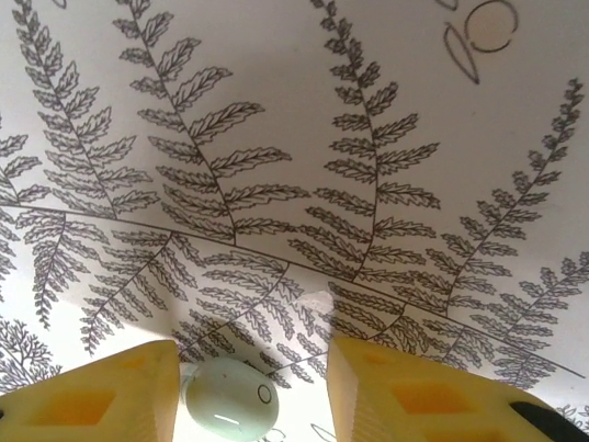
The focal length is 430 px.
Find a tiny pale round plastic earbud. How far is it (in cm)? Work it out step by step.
Location: (230, 398)
Endpoints: (187, 377), (276, 421)
Apparent span = sqrt((276 - 187)**2 + (421 - 377)**2) = 99 px
Actual span ~ 2.3 cm
Depth = focal length * actual span / apparent span = 430 * 2.3 / 99 = 10.0 cm
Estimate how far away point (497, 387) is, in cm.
6.6
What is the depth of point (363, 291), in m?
0.09
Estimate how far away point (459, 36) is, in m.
0.06
